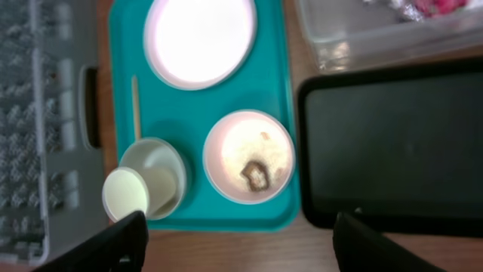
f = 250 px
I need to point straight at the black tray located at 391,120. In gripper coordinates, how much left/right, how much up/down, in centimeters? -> right: 18.9; down: 3.9
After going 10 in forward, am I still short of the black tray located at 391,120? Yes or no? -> No
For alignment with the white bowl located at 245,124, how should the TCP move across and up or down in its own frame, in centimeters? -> right: 0.7; down: 5.7
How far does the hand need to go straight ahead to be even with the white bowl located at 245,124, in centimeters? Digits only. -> 24.4
